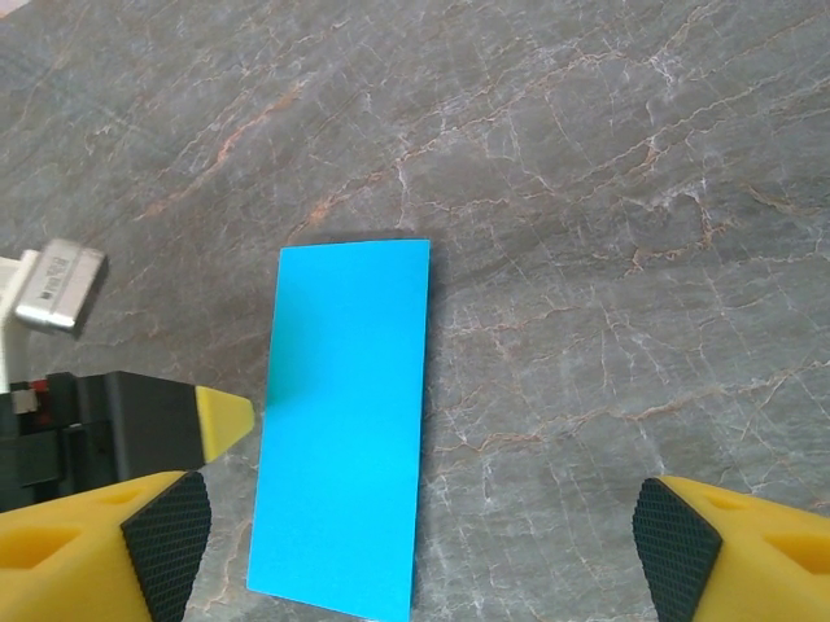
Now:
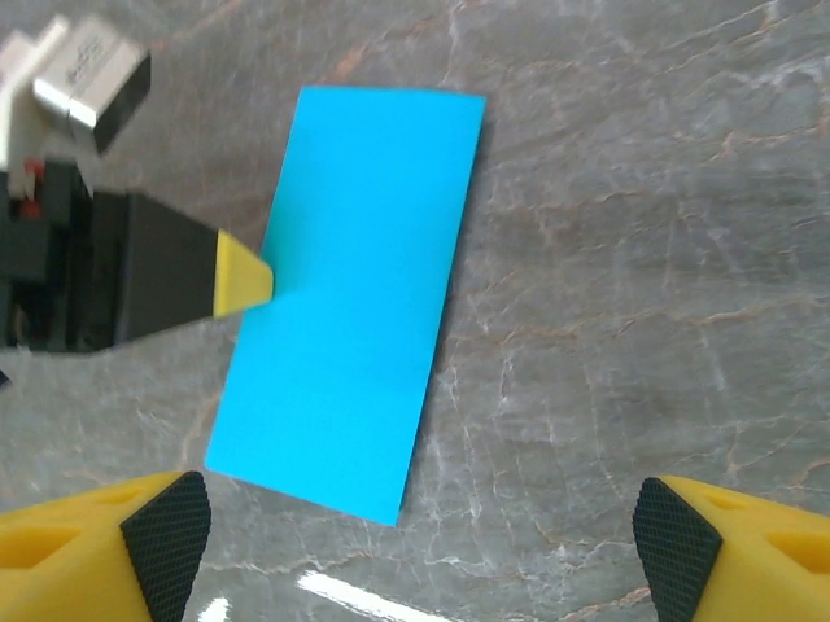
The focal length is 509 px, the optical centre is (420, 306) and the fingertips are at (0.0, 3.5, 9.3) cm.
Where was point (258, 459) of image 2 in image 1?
[290, 577]
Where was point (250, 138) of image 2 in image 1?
[246, 284]
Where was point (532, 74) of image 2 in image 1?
[471, 211]
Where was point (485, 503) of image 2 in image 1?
[486, 594]
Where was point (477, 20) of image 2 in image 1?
[420, 167]
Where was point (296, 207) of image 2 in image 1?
[292, 349]
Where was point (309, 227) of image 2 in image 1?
[305, 365]
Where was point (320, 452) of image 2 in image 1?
[342, 564]
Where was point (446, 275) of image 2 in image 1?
[419, 396]
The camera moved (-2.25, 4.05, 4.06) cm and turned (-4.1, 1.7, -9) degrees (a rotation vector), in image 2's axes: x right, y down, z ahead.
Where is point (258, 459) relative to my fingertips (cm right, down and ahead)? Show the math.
Match in image 1: (290, 577)
Lens distortion: small
With the camera's turn undone = (290, 577) rotated by (4.1, -1.7, 9) degrees = (241, 510)
Parallax in y = 510 − 459 = 51 px
Pixels from centre = 510 − 306 = 204 px
Depth = (focal length × move down − pixels from centre × move ahead) / parallax = (509 × 4.05 − 204 × 4.06) / 51 = (2061.45 − 828.24) / 51 = 1233.21 / 51 = 24.2 cm
Right of the camera = (x − centre x) × depth / focal length = (258 − 420) × 24.2 / 509 = -7.7 cm
Down from the camera = (y − centre y) × depth / focal length = (459 − 306) × 24.2 / 509 = 7.3 cm
Offset = (right, down, depth) − fingertips = (-7.7, 7.3, 24.2) − (0.0, 3.5, 9.3) = (-7.7, 3.8, 14.9) cm
Would closing now pinch that exact spot? no
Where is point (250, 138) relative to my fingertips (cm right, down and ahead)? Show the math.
Match in image 1: (246, 284)
Lens distortion: small
With the camera's turn undone = (246, 284) rotated by (4.1, -1.7, 9) degrees = (236, 218)
Parallax in y = 218 − 138 = 80 px
Pixels from centre = 218 − 306 = -88 px
Depth = (focal length × move down − pixels from centre × move ahead) / parallax = (509 × 4.05 − (-88) × 4.06) / 80 = (2061.45 − (-357.28)) / 80 = 2418.73 / 80 = 30.2 cm
Right of the camera = (x − centre x) × depth / focal length = (250 − 420) × 30.2 / 509 = -10.1 cm
Down from the camera = (y − centre y) × depth / focal length = (138 − 306) × 30.2 / 509 = -10.0 cm
Offset = (right, down, depth) − fingertips = (-10.1, -10.0, 30.2) − (0.0, 3.5, 9.3) = (-10.1, -13.5, 20.9) cm
Would closing now pinch that exact spot? no
